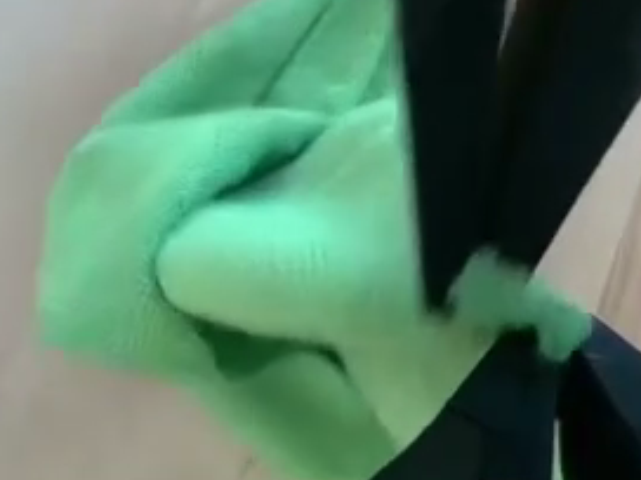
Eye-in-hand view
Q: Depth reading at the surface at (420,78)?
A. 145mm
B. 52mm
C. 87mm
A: C
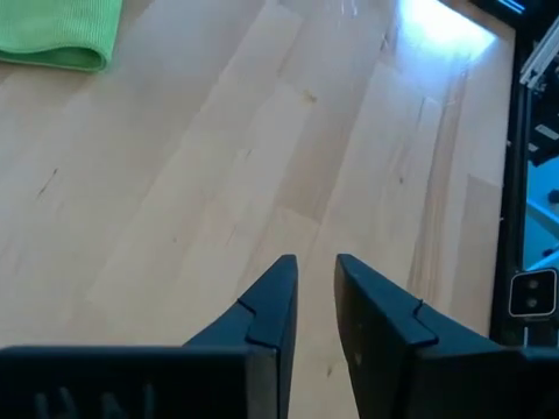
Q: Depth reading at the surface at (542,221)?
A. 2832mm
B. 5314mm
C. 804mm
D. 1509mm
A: D
